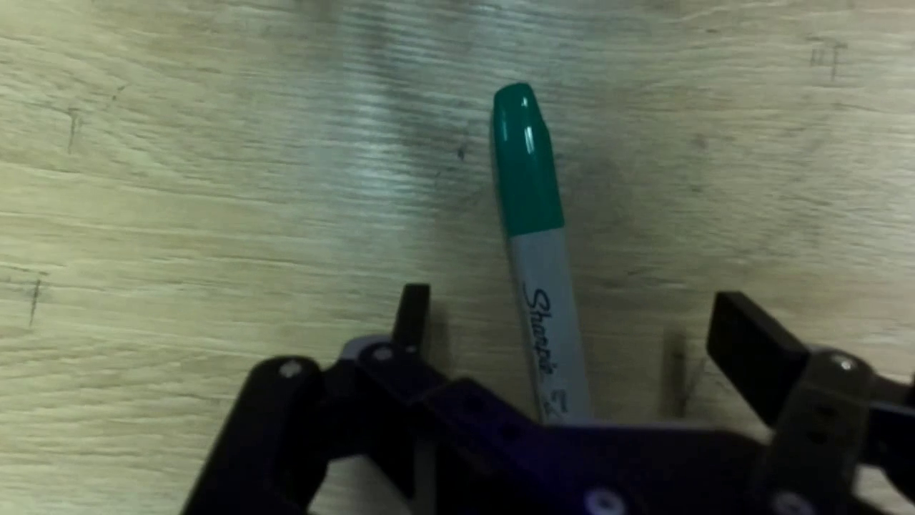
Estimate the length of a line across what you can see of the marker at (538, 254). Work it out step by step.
Actual size ~ 2.0 cm
Endpoints: (509, 259), (566, 250)
Size in pixels = sqrt((566 - 509)**2 + (259 - 250)**2) = 58 px
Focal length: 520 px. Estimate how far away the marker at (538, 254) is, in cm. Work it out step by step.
Distance = focal length * actual size / size in pixels = 520 * 2.0 / 58 = 17.9 cm
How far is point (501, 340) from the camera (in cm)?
19.2
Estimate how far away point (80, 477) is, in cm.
19.1
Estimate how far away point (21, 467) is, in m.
0.19
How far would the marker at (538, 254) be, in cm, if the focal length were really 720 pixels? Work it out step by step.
Distance = focal length * actual size / size in pixels = 720 * 2.0 / 58 = 24.8 cm
